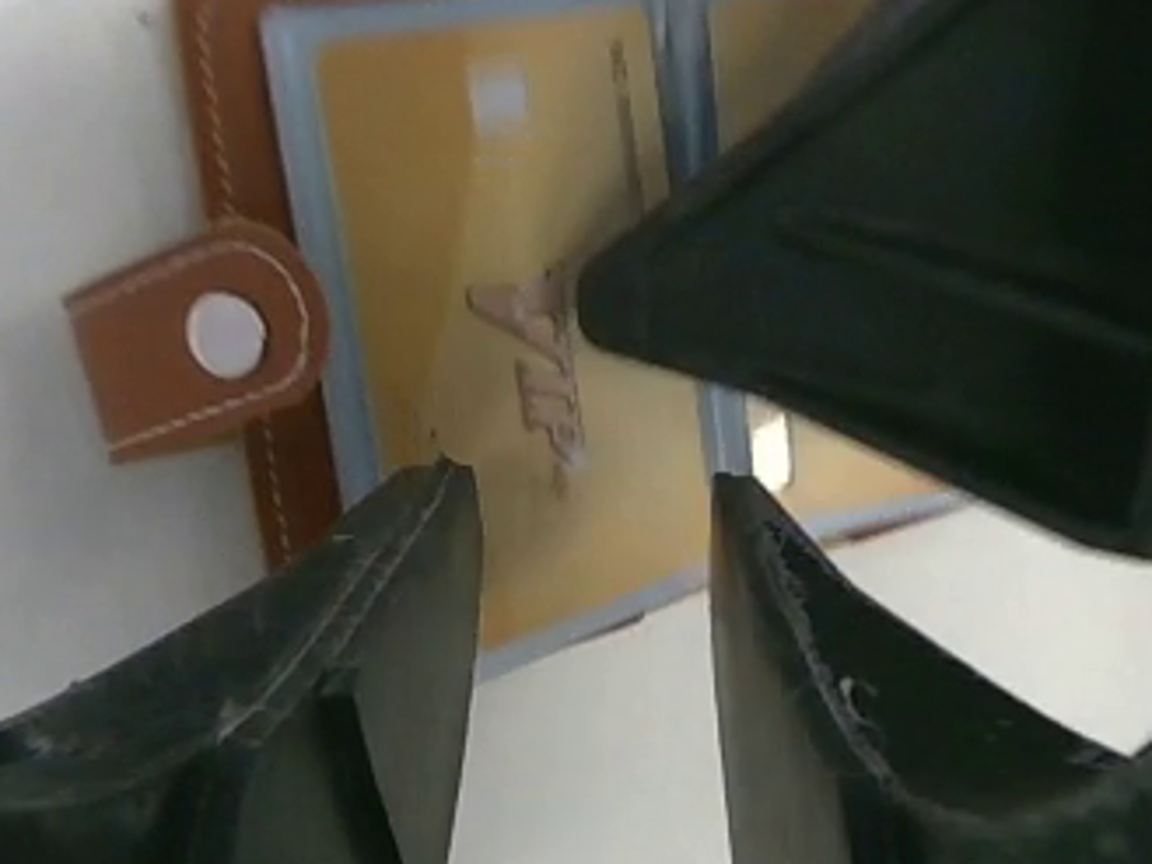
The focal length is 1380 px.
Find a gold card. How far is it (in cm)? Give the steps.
Position in the image: (491, 148)
Edge pixels: (478, 22), (560, 621)
Span in pixels = √((560 - 478)² + (621 - 22)²) = 605 px
Real span ≈ 9.0 cm
Distance = focal length × real span / span in pixels = 1380 × 9.0 / 605 = 20.5 cm
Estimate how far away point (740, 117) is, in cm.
21.3
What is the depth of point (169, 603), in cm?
18.5
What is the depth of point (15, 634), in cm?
17.5
